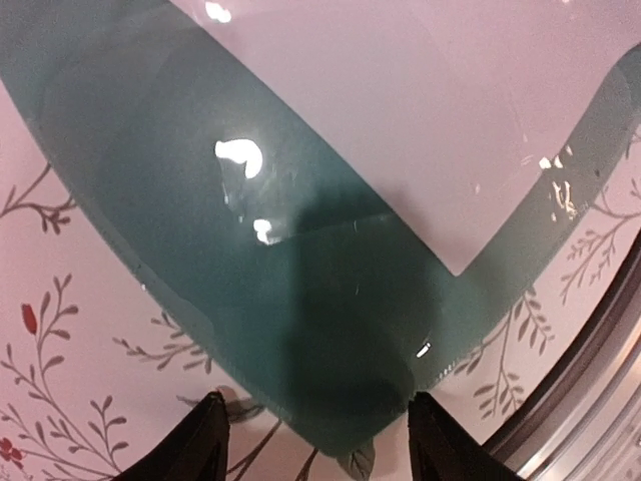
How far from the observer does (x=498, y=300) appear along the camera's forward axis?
9.9cm

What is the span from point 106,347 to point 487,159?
13.5 cm

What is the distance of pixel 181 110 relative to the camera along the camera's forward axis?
89 millimetres

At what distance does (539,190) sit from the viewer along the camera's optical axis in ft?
0.320

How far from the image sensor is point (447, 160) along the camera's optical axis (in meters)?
0.095

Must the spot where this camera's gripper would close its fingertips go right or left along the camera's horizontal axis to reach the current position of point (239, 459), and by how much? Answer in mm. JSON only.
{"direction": "left", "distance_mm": 27}

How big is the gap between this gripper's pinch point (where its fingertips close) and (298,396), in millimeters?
8

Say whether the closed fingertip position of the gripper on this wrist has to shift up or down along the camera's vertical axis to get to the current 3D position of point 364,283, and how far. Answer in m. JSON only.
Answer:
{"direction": "up", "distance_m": 0.039}

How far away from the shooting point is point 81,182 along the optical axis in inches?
3.48

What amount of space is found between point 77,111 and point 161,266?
5.9cm

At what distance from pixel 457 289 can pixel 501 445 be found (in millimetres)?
74

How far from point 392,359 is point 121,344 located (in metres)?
0.085

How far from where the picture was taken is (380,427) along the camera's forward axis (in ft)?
0.324

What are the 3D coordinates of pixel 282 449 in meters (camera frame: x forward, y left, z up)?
(0.097, 0.011, -0.071)

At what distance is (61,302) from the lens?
9.0 centimetres

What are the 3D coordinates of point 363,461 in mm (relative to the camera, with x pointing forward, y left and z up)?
(99, -16, -78)

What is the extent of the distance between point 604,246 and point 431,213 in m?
0.081

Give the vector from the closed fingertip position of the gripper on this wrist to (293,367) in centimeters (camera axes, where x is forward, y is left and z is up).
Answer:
(0.3, 0.7, 1.4)

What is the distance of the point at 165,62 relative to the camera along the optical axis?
0.088 metres

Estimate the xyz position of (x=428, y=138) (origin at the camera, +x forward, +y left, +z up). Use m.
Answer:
(0.094, -0.032, 0.028)

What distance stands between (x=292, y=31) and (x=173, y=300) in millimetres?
87

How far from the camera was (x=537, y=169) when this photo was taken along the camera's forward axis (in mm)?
97
